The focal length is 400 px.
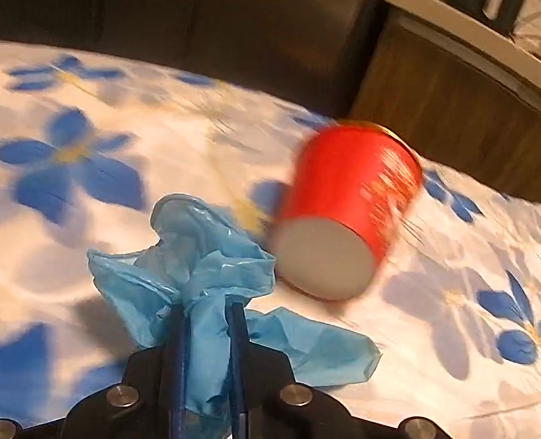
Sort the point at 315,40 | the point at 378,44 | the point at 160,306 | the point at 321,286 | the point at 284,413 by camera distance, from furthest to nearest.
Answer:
1. the point at 378,44
2. the point at 315,40
3. the point at 321,286
4. the point at 160,306
5. the point at 284,413

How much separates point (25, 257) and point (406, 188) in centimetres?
18.3

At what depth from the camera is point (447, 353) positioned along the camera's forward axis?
19.4 cm

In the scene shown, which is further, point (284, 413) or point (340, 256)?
point (340, 256)

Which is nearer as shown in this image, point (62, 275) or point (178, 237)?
point (178, 237)

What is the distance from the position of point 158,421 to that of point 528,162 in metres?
0.880

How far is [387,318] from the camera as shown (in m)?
0.199

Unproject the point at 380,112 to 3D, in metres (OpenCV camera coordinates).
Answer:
(0.250, -0.235, 0.856)

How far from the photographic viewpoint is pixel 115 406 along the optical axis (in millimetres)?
66

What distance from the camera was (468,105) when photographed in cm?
74.4

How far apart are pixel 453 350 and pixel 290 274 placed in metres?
0.104

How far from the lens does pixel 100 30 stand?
98.5cm

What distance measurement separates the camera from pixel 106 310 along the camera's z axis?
0.148m

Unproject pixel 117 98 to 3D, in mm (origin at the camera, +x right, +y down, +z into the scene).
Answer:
(-115, -94, 283)

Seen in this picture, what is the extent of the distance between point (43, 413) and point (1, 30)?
1.129 metres

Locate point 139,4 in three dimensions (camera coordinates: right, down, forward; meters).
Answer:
(-0.310, -0.546, 0.873)

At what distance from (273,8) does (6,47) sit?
55.0cm

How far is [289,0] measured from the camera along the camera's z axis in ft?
2.307

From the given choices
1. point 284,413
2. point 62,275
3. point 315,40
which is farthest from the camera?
point 315,40

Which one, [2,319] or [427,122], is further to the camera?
[427,122]

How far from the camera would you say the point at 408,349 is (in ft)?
0.615

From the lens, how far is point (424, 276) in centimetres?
23.6

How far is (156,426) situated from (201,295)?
46mm
